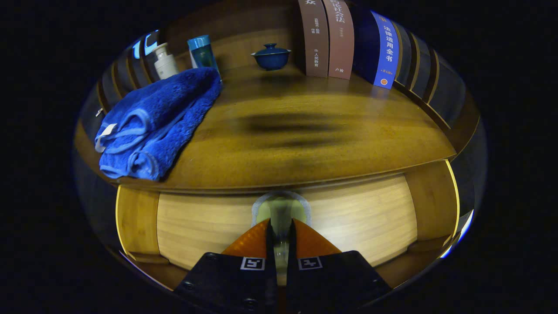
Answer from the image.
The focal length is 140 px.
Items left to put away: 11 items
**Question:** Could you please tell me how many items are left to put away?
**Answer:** 11 items

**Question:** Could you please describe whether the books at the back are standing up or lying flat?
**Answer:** The books are standing upright.

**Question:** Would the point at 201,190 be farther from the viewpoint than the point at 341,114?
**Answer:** nope

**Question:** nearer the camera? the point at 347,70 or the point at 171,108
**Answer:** the point at 171,108

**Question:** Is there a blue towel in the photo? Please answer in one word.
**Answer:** Yes

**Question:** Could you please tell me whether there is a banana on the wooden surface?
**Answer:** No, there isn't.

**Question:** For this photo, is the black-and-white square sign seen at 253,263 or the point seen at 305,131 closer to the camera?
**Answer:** the black-and-white square sign

